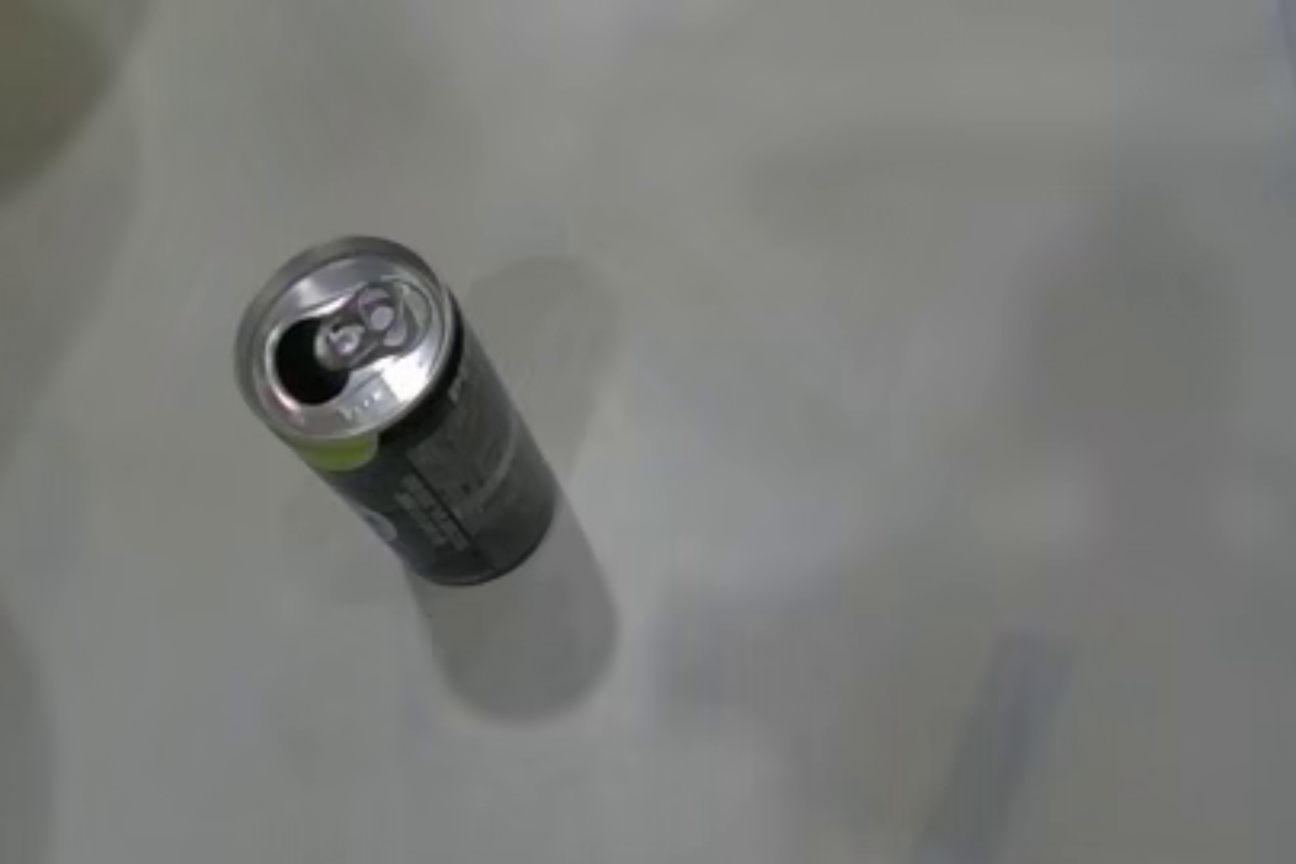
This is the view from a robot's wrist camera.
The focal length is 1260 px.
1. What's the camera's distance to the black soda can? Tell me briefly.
It's 283 mm away.
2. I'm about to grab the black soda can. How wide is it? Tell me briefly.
roughly 49 mm
